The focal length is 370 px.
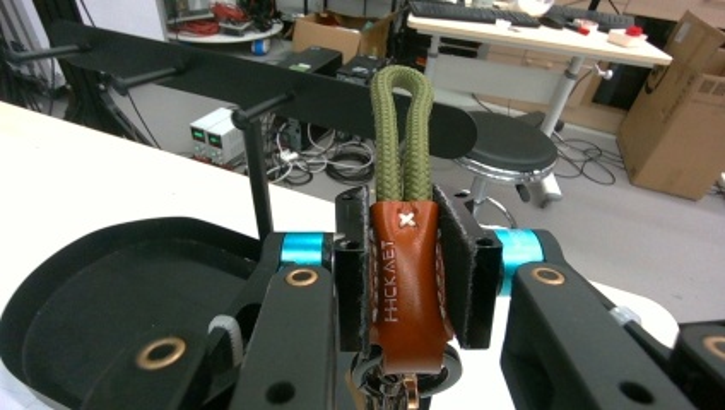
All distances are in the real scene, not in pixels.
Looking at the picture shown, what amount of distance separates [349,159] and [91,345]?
1.495 meters

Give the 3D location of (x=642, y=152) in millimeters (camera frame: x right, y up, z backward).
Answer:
(1299, 239, -1712)

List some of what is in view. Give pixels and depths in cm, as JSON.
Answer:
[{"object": "black peg rack", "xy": [257, 91], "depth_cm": 18.6}]

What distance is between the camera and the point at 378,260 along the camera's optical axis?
0.088 meters

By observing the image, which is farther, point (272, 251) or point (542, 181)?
point (542, 181)

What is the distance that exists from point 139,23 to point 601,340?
2678 mm

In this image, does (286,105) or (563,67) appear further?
(563,67)

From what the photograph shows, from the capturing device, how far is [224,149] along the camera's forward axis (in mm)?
1479

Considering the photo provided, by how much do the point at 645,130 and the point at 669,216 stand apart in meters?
0.424

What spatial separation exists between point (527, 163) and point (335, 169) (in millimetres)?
904

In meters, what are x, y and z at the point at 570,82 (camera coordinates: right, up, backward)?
(0.865, 0.506, -1.534)

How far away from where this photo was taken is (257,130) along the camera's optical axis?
21.0 centimetres

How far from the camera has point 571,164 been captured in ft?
6.074

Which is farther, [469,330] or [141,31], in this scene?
[141,31]

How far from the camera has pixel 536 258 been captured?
2.98 inches

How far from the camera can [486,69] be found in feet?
5.333

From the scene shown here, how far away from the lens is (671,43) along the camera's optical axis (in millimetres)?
1678

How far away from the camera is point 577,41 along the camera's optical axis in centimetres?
114.6
